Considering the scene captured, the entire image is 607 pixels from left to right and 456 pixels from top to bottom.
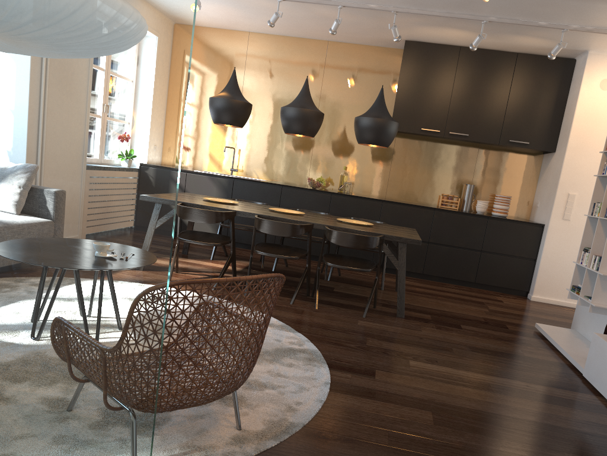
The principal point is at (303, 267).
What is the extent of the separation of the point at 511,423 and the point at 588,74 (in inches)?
182

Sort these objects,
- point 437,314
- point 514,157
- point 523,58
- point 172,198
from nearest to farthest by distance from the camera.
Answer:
point 172,198 < point 437,314 < point 523,58 < point 514,157

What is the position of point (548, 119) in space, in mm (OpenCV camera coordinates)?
(2873, -1730, 6144)

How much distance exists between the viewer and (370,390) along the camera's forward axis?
283 centimetres

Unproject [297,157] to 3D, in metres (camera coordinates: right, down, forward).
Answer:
(-0.08, -1.50, 7.15)

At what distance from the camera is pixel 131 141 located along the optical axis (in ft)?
3.01

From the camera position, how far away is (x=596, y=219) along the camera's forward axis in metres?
4.28

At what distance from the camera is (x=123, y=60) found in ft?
2.94

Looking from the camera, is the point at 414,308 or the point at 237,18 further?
the point at 237,18

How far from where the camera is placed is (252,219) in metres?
6.67

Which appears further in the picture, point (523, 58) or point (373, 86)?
point (373, 86)

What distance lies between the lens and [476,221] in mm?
6233

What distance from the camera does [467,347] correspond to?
12.8 ft

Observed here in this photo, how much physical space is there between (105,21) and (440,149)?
6.42 meters

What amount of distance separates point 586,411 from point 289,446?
187 cm

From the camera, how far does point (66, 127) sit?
3.06 feet

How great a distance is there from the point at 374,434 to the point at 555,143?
203 inches

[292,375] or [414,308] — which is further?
[414,308]

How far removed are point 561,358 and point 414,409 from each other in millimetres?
1892

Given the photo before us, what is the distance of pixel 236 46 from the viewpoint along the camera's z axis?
705 centimetres

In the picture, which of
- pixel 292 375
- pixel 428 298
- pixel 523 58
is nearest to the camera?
pixel 292 375

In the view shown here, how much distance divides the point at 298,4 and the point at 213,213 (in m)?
2.70

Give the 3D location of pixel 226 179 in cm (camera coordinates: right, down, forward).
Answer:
(-98, -112, 666)
